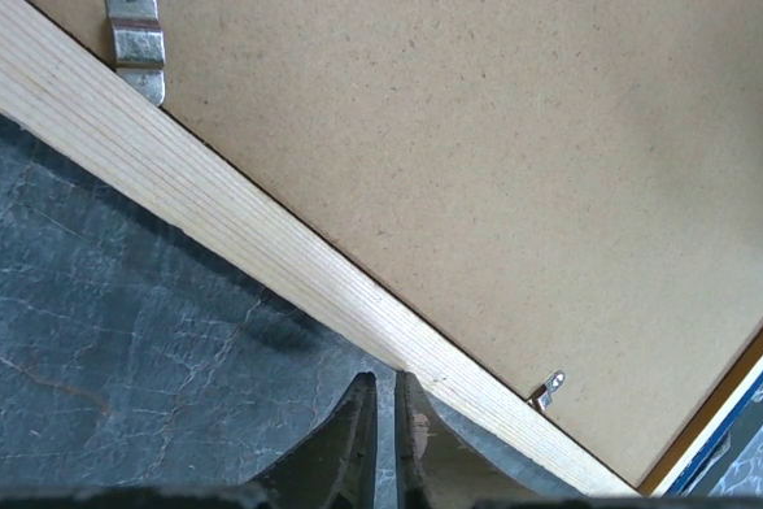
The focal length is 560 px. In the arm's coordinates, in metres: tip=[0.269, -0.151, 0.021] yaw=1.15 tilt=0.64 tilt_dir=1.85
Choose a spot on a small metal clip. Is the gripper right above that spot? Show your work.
Small metal clip: pixel (540, 399)
Spot straight below the gripper: (355, 354)
Offset right in the picture ~ 0.069 m
Offset up in the picture ~ -0.036 m
Picture right, in the arm's axes = (cos(yaw), sin(yaw)) = (cos(1.15), sin(1.15)) = (0.408, 0.913)
Picture up, in the arm's axes = (-sin(yaw), cos(yaw)) = (-0.913, 0.408)
Move = offset right * picture right + offset up * picture up = 0.069 * (0.408, 0.913) + (-0.036) * (-0.913, 0.408) = (0.061, 0.048) m
Target = tip + move = (0.269, -0.151) + (0.061, 0.048) = (0.330, -0.103) m
Length of the move = sqrt(0.061**2 + 0.048**2) = 0.078 m
Lined up (within 0.02 m)? 0.078 >= 0.02, so no
